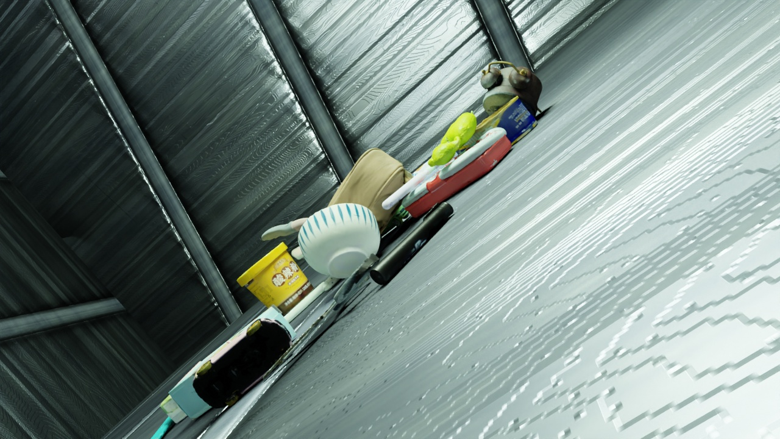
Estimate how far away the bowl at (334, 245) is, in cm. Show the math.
Edge pixels: (297, 240), (380, 240)
Physical size parallel to the image plane: about 11.6 cm
Size in pixels = 380 - 297 = 83 px
Focal length: about 560 px
Depth = focal length * physical size / size in pixels = 560 * 11.6 / 83 = 78.3 cm
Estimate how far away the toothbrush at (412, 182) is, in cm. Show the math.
Edge pixels: (383, 208), (430, 165)
Physical size parallel to the image plane: about 9.6 cm
Size in pixels = sqrt((430 - 383)^2 + (208 - 165)^2) = 64 px
Depth = focal length * physical size / size in pixels = 560 * 9.6 / 64 = 84.0 cm
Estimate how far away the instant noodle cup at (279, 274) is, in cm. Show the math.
Edge pixels: (239, 284), (286, 245)
Physical size parallel to the image plane: about 12.3 cm
Size in pixels = sqrt((286 - 239)^2 + (284 - 245)^2) = 61 px
Depth = focal length * physical size / size in pixels = 560 * 12.3 / 61 = 112.9 cm
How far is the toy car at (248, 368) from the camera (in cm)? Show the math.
Edge pixels: (203, 400), (280, 323)
Physical size parallel to the image plane: about 12.0 cm
Size in pixels = sqrt((280 - 203)^2 + (400 - 323)^2) = 109 px
Depth = focal length * physical size / size in pixels = 560 * 12.0 / 109 = 61.7 cm
